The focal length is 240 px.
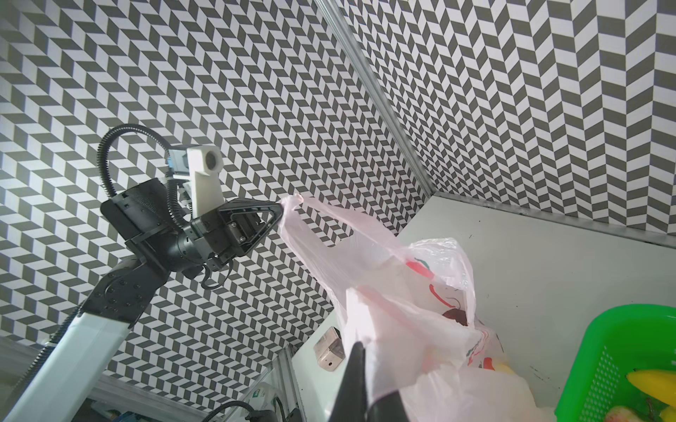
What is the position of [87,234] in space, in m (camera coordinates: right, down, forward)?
(-0.587, 0.029, 0.513)

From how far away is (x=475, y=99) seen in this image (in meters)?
0.496

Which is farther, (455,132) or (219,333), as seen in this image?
(219,333)

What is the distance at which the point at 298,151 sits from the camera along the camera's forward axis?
0.677m

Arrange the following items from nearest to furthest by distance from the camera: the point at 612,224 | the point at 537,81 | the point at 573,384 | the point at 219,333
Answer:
the point at 573,384 < the point at 537,81 < the point at 612,224 < the point at 219,333

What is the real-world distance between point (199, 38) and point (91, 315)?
21.07 inches

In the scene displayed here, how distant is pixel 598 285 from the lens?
15.72 inches

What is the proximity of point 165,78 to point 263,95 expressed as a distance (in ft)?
0.656

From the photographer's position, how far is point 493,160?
1.894ft

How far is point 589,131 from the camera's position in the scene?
385mm

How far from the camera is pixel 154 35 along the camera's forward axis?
0.487m

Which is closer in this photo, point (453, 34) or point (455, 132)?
point (453, 34)

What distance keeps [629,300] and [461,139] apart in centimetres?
42.3

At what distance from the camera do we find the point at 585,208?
0.484 meters

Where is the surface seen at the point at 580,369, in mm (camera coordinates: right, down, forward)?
(268, 169, 285)

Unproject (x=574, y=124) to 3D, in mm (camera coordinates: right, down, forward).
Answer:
(359, -151, 396)

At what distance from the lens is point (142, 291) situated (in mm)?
314

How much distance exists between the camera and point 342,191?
0.764m

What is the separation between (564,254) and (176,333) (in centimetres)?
94.0

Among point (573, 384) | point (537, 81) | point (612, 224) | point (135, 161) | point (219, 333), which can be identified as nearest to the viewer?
point (573, 384)

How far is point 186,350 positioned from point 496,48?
976 mm

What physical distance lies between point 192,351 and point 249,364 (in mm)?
169
